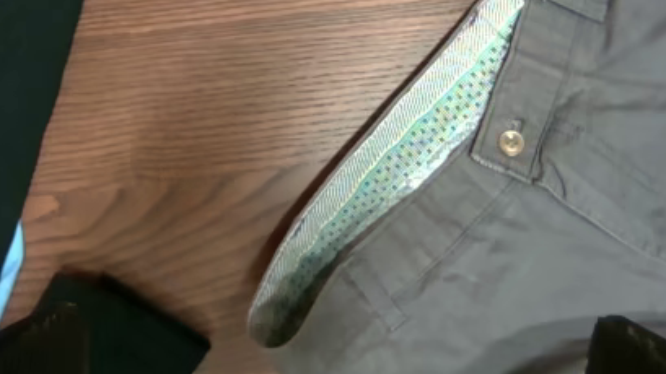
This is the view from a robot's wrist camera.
**Looking at the gripper, is the waistband at (510, 143) off to its left or its right? Answer in a sentence.**
Relative to the gripper, the waistband at (510, 143) is on the right.

**find the forward offset of the waistband at (510, 143) from the fingertips along the gripper's pointing direction
[millimeters] Answer in a sentence.**
Looking down the gripper's axis, the fingertips are behind the waistband at (510, 143) by 219 mm.

